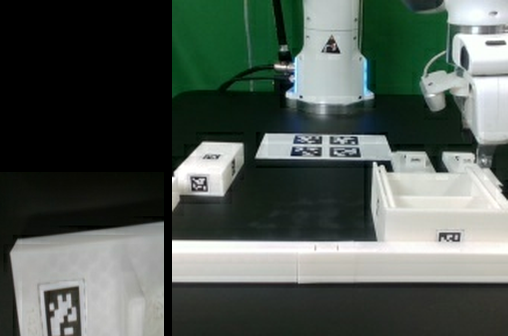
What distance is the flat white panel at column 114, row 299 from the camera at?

Approximately 104 millimetres.

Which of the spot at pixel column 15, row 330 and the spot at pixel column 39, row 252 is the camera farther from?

The spot at pixel column 15, row 330.

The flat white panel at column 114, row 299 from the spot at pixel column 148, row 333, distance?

Approximately 25 millimetres.

